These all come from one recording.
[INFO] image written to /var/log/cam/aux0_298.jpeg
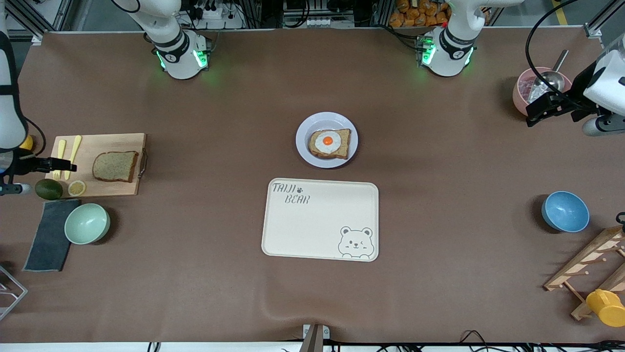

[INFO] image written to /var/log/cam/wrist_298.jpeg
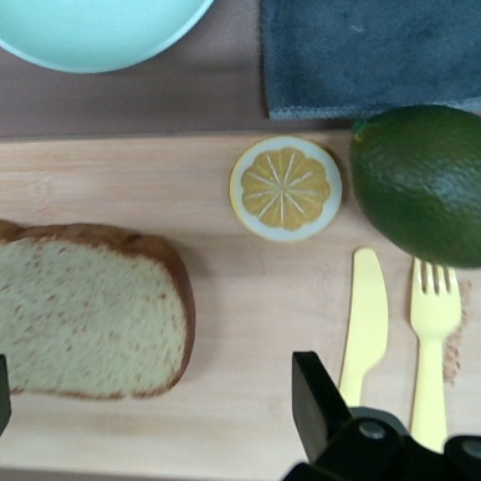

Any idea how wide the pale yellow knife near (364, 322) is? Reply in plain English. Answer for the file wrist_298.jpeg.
In reality, the pale yellow knife near (364, 322) is 2.2 centimetres wide.
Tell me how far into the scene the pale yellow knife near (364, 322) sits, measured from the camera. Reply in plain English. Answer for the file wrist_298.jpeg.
The pale yellow knife near (364, 322) is at a depth of 27.5 centimetres.
